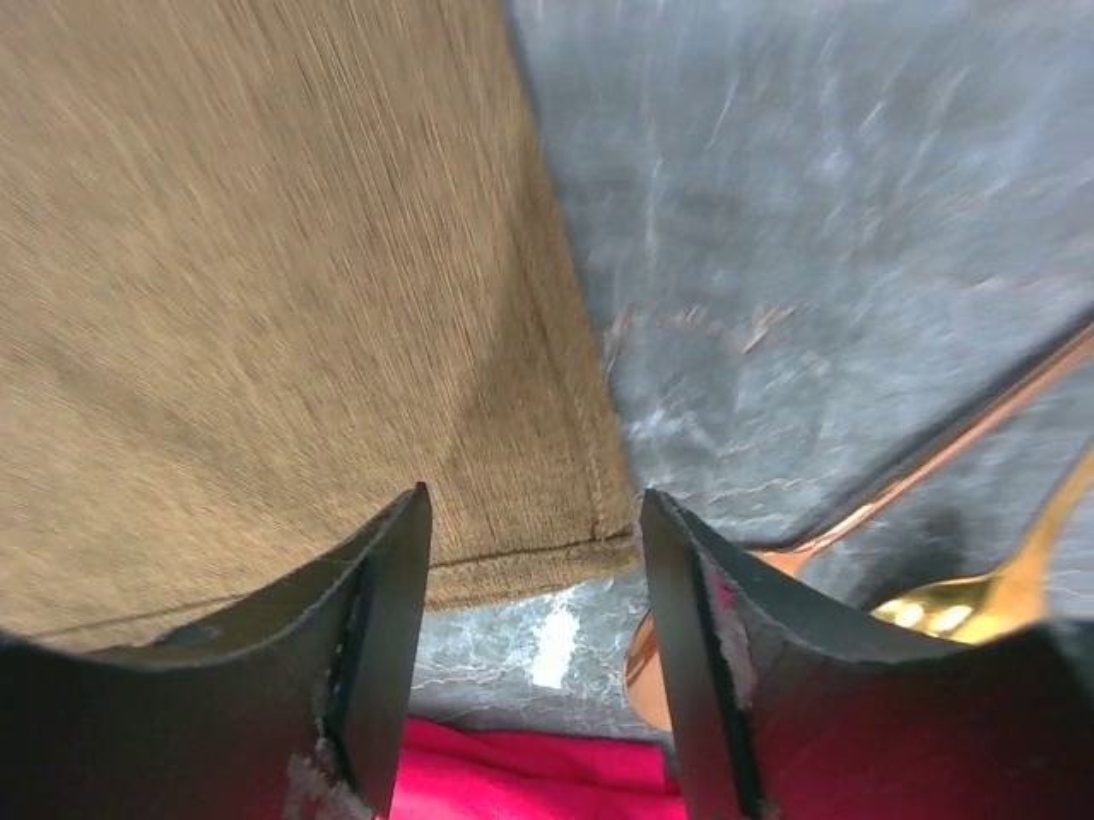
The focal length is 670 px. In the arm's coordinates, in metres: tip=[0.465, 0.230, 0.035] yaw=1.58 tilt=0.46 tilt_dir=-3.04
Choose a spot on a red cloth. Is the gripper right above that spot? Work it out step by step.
Red cloth: pixel (484, 776)
Going straight down, the gripper lands at: (539, 464)
Gap right in the image ~ -0.016 m
Gap up in the image ~ -0.098 m
Image right, in the arm's axes = (cos(yaw), sin(yaw)) = (cos(1.58), sin(1.58)) = (-0.009, 1.000)
Image up, in the arm's axes = (-sin(yaw), cos(yaw)) = (-1.000, -0.009)
Move = gap right * image right + gap up * image up = -0.016 * (-0.009, 1.000) + (-0.098) * (-1.000, -0.009) = (0.098, -0.015) m
Goal = tip + move = (0.465, 0.230) + (0.098, -0.015) = (0.563, 0.215) m
Distance to move = sqrt(0.098**2 + (-0.015)**2) = 0.099 m
Lined up (within 0.02 m)? 0.099 >= 0.02, so no
